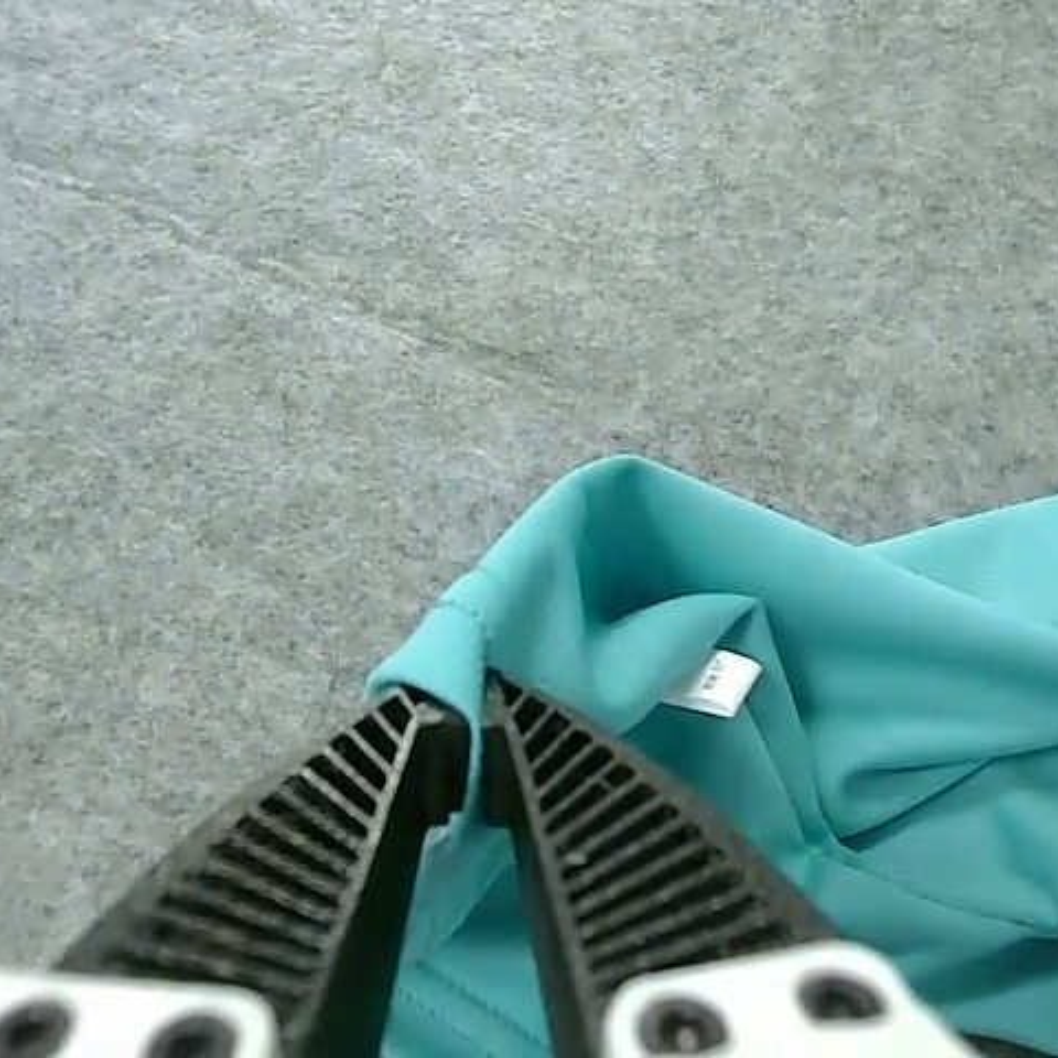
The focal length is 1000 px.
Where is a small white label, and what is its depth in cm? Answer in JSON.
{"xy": [715, 686], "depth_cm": 17.4}
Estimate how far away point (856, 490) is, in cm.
24.3
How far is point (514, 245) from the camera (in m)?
0.281
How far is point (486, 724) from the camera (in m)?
0.122
